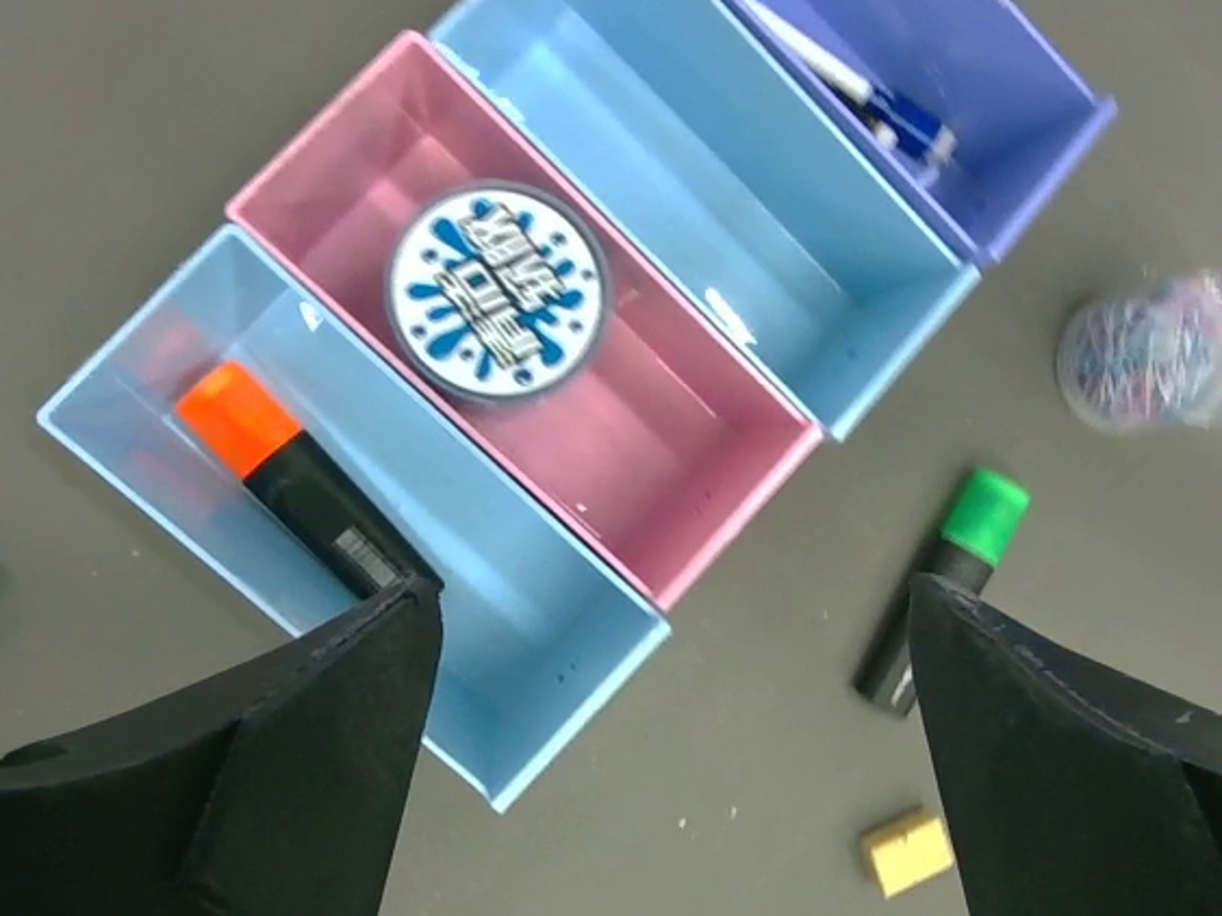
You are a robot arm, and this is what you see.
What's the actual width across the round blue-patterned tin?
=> 62mm
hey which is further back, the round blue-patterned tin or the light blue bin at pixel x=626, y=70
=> the light blue bin
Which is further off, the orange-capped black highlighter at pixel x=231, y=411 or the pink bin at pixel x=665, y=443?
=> the pink bin
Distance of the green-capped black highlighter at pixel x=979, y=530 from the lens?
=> 339mm
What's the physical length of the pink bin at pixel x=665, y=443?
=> 167mm
